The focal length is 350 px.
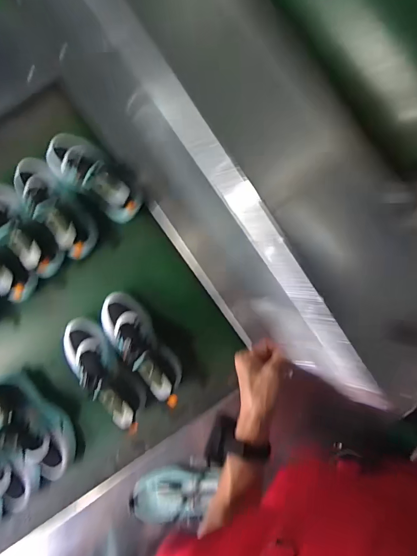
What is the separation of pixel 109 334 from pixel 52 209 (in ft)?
0.882

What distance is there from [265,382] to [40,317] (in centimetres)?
54.2

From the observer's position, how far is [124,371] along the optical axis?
708 millimetres

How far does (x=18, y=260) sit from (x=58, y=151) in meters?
0.249

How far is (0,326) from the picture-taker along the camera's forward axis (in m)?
0.791

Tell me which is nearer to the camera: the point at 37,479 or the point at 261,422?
the point at 261,422

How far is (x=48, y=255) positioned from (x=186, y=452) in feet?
1.610

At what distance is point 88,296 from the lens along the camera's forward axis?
2.547ft

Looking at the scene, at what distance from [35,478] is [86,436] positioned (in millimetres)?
122

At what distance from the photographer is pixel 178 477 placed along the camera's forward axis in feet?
2.272

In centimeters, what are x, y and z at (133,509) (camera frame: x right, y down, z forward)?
(-14.6, 45.2, 68.9)

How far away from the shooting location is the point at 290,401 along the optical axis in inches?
28.31

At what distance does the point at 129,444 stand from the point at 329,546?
1.968 feet

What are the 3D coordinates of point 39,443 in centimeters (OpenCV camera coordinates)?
(-33.3, 32.6, 69.7)

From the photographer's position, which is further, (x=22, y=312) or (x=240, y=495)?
(x=22, y=312)

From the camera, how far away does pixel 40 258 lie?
697mm

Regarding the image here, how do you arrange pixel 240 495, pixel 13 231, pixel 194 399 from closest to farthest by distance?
pixel 240 495, pixel 13 231, pixel 194 399

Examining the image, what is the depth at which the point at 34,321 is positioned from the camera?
0.784m

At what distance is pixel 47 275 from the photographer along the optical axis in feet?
2.423

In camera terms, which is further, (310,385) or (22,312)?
(22,312)

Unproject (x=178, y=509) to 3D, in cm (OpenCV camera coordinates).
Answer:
(-5.7, 45.0, 68.9)

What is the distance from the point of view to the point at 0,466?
0.688 metres

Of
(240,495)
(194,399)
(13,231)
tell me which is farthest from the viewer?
(194,399)
